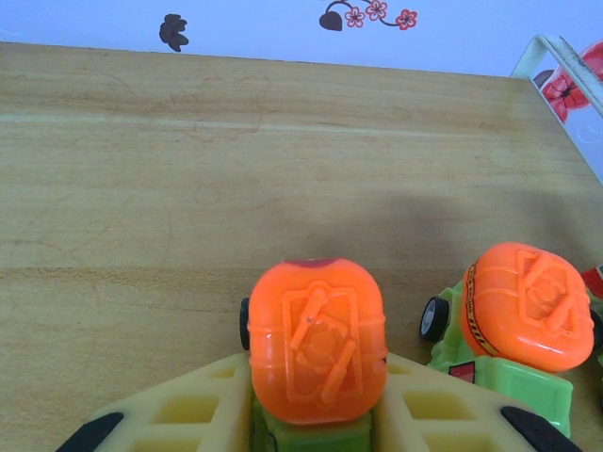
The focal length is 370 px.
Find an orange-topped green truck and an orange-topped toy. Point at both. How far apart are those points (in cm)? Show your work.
Orange-topped green truck: at (513, 325), depth ≈ 7.8 cm
Orange-topped toy: at (317, 319), depth ≈ 6.2 cm
Gap in the image plane ≈ 4.3 cm
Depth gap = 7.8 - 6.2 = 1.6 cm
Straight-line distance = √(gap in the image plane² + depth gap²) = √(4.3² + 1.6²) = 4.6 cm
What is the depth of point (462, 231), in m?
0.137
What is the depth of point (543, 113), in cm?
18.7
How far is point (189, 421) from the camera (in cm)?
6.7
